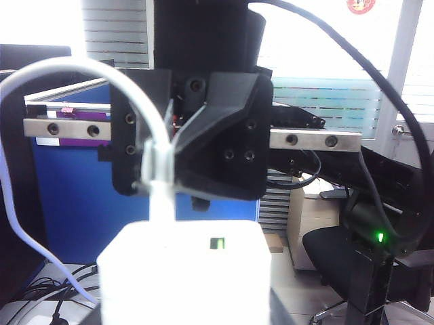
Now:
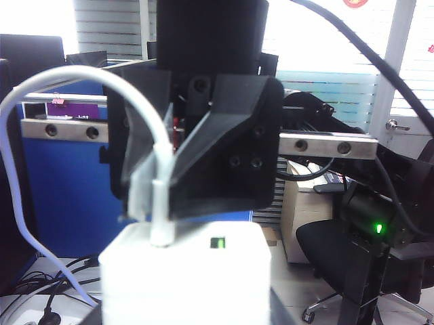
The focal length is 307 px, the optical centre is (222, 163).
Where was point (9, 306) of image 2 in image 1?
[18, 312]
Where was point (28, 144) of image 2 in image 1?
[38, 155]
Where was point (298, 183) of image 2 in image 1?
[304, 190]
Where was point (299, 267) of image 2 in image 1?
[306, 274]
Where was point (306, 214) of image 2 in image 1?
[312, 220]
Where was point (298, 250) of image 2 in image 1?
[304, 257]
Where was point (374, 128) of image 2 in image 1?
[380, 133]
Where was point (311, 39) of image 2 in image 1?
[316, 46]
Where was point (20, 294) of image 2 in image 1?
[29, 299]
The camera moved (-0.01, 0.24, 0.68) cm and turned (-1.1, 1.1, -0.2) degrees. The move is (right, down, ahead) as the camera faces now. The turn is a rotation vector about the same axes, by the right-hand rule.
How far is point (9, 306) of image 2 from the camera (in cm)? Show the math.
In image 1: (18, 312)
Lens distortion: small
Corrected for the turn = (18, 312) rotated by (1.1, -1.1, 0.2) degrees = (11, 306)
Parallax in x = 11 − 9 = 2 px, too small to triangulate
Estimated depth ≈ 66.2 cm
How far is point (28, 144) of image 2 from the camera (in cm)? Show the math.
In image 1: (38, 155)
Lens distortion: small
Corrected for the turn = (38, 155) rotated by (1.1, -1.1, 0.2) degrees = (30, 148)
Parallax in y = 148 − 144 = 4 px, too small to triangulate
Estimated depth ≈ 78.1 cm
